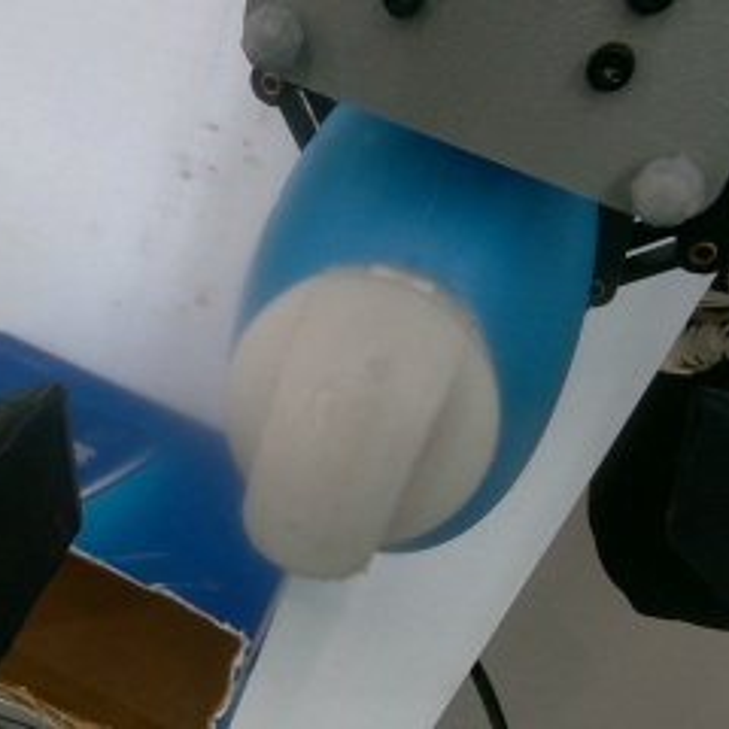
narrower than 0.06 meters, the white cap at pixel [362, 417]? Yes
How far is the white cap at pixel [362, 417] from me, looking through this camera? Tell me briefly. About 0.056 meters from the camera.
